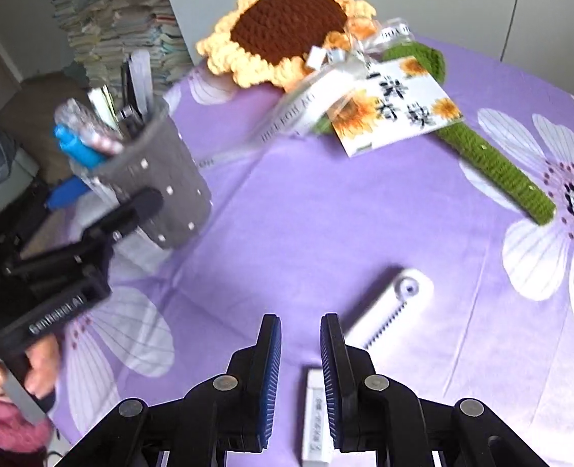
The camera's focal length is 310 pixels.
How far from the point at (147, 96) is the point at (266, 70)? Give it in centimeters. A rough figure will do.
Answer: 16 centimeters.
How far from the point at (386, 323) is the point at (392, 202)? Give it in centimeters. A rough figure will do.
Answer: 10 centimeters.
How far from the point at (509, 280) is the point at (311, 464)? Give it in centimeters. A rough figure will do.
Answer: 18 centimeters.
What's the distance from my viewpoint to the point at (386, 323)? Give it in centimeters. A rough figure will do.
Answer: 17 centimeters.
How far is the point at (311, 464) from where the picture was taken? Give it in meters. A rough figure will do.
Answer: 0.15 meters.
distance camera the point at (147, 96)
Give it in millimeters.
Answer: 153 millimeters.
